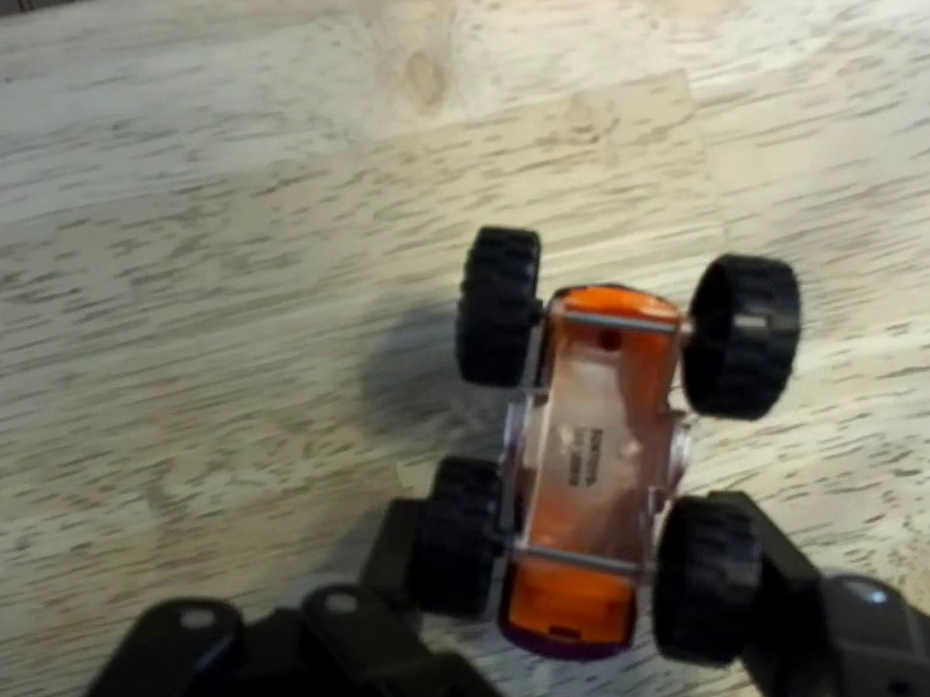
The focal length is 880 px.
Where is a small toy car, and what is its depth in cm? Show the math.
Position in the image: (544, 520)
Endpoints: (571, 658), (630, 289)
Apparent span = √((630 − 571)² + (658 − 289)²) = 374 px
Physical span ≈ 6.4 cm
Depth = focal length × physical span ÷ apparent span = 880 × 6.4 ÷ 374 = 15.1 cm
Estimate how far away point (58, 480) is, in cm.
17.5
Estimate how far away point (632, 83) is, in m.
0.185
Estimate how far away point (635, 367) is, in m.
0.151
